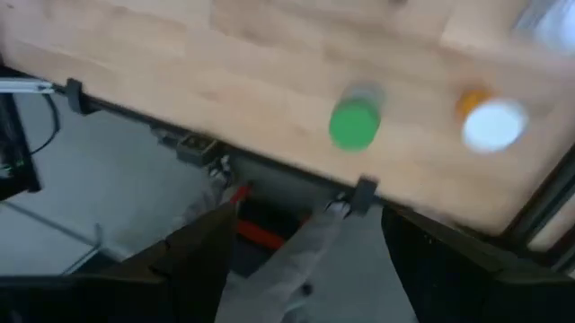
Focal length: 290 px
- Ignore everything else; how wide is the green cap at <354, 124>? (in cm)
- 4.6 cm.
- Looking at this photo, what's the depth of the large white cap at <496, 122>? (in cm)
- 25.5 cm.
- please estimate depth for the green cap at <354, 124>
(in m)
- 0.270 m.
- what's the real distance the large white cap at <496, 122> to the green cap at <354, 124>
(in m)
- 0.124 m.
